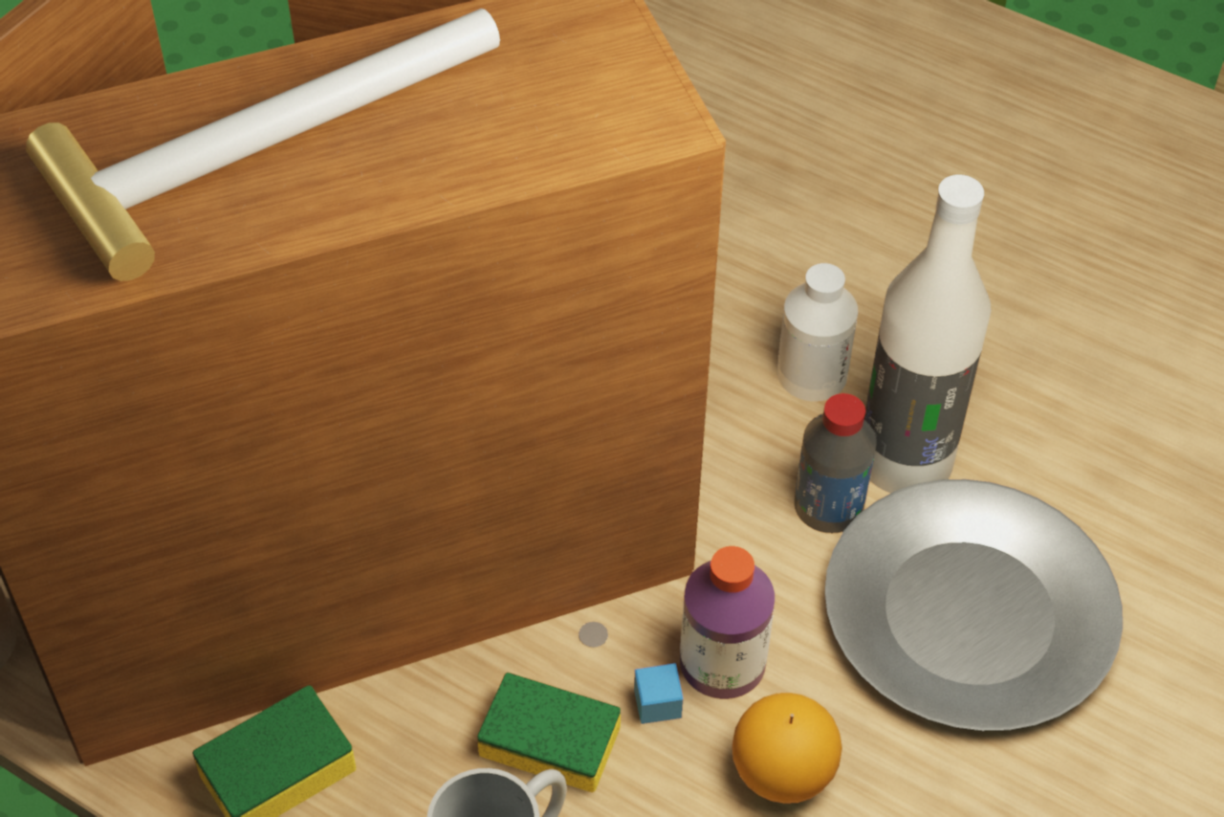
Report the point-to-point distance between the sponge located at (275, 758) and the bottle located at (726, 625).
Roughly 0.32 m.
please estimate depth for the sponge located at (275, 758)
Roughly 1.37 m.
Depth of the spot at pixel (550, 636) from the viewer?
Roughly 1.47 m.
What distance separates the bottle located at (726, 625) from the camera?
Roughly 1.37 m.
